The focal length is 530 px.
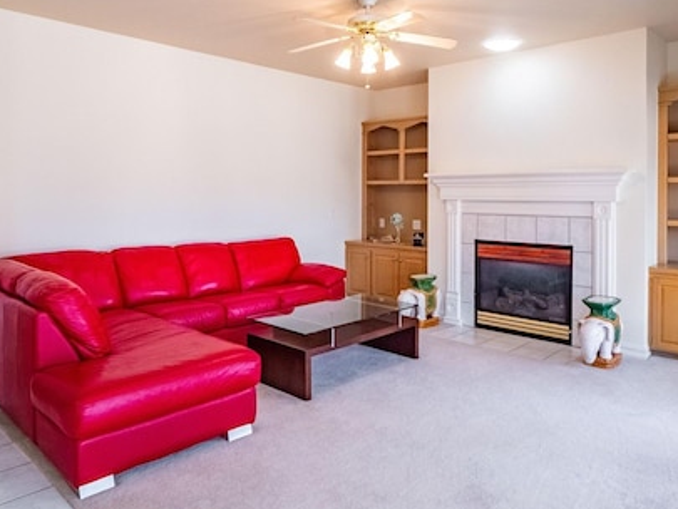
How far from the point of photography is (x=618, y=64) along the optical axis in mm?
4476

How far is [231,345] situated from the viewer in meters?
3.16

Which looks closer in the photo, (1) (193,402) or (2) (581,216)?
(1) (193,402)

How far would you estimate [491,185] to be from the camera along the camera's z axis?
529 cm

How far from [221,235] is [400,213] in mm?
2507

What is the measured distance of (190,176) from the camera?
5154 millimetres

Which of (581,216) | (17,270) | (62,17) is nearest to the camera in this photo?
(17,270)

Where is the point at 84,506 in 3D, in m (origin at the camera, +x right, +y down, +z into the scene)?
(-1.12, 1.10, 2.44)

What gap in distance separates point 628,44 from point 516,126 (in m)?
1.18

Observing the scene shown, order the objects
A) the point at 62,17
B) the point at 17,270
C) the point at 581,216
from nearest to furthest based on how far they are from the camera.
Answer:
the point at 17,270 < the point at 62,17 < the point at 581,216

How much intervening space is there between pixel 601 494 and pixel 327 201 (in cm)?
458

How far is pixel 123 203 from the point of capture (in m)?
4.70

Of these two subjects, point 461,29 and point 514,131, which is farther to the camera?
point 514,131

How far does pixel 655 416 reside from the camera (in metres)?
3.41

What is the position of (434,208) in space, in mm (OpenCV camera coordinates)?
(1051, -523, 5868)

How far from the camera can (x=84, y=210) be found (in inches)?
176

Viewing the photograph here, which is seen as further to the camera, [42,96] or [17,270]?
[42,96]

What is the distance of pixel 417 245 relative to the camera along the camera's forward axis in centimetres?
636

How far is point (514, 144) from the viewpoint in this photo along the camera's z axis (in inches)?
206

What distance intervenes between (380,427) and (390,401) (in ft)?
1.39

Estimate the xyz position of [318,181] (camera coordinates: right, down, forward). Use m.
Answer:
(-0.25, -0.90, 6.43)

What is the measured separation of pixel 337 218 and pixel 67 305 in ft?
13.9

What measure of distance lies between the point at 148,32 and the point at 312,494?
12.7 ft
